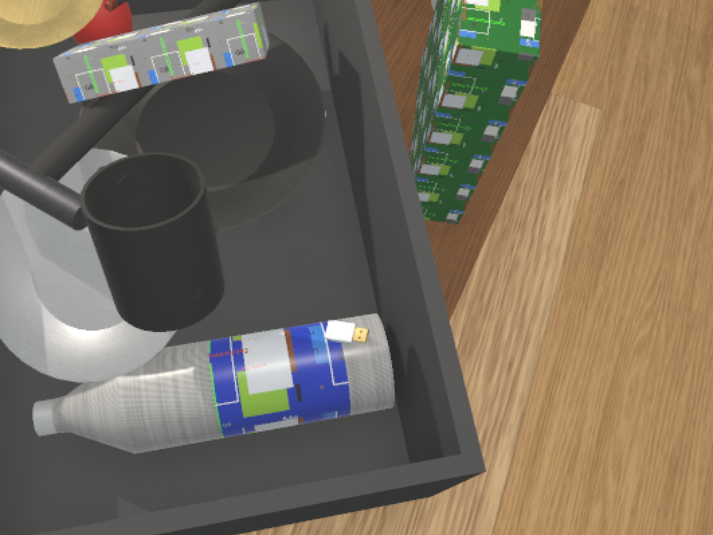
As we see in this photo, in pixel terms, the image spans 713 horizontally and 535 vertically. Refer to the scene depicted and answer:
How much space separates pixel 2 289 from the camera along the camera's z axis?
664 mm

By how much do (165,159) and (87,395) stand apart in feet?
0.741

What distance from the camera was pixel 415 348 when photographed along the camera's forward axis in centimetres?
60.9

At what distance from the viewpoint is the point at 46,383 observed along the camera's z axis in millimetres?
720

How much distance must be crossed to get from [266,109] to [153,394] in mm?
291

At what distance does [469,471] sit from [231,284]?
351mm

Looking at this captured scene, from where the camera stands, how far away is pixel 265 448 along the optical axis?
714 mm

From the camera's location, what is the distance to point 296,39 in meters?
0.882

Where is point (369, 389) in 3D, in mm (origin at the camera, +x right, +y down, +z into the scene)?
(12, 106, 665)

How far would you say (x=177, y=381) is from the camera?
64.2 centimetres

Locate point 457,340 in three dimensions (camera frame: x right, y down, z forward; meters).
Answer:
(0.102, 0.074, 0.770)

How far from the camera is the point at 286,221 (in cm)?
79.9

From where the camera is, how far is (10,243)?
66.6 cm

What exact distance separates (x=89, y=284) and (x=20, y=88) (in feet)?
1.001
